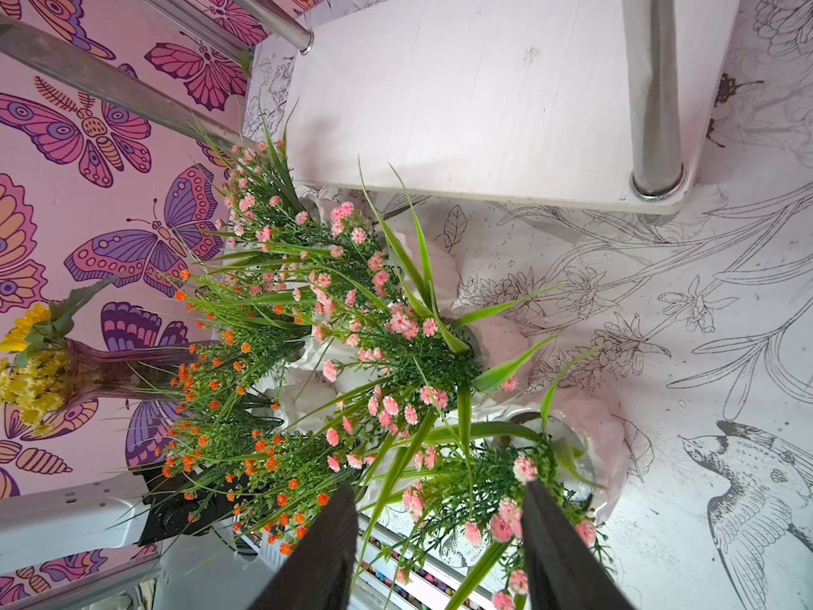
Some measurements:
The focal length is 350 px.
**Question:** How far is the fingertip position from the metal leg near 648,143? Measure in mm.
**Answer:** 189 mm

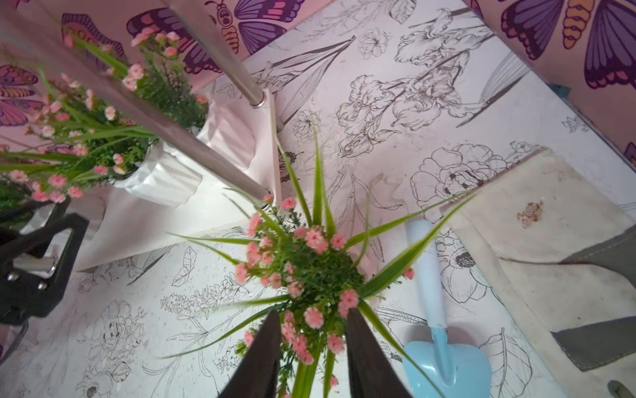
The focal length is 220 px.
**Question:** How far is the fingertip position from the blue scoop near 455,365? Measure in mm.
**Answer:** 191 mm

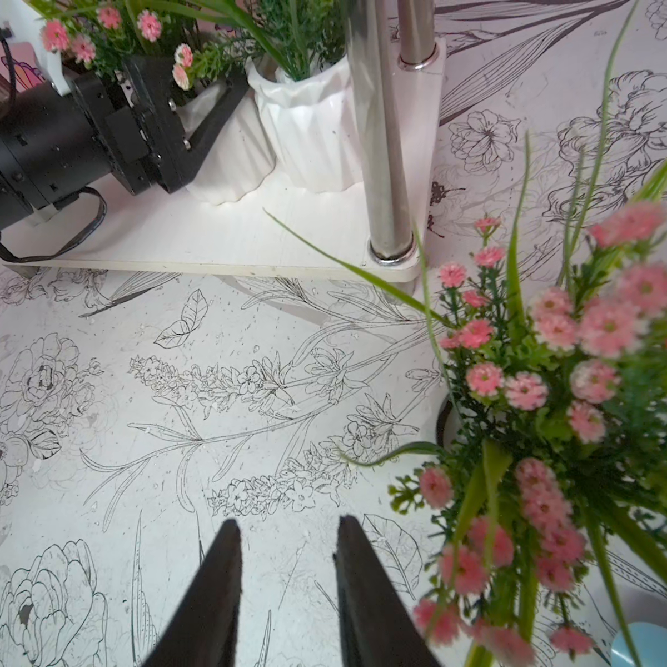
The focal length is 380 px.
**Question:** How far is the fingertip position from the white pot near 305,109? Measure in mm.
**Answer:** 215 mm

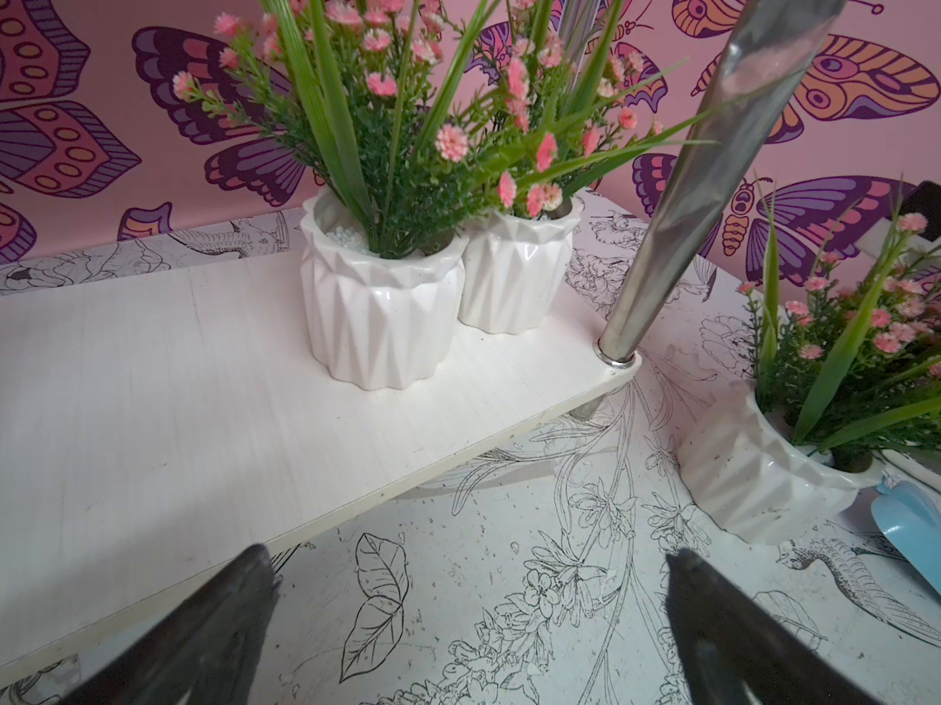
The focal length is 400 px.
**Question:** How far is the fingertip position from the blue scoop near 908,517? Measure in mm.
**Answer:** 376 mm

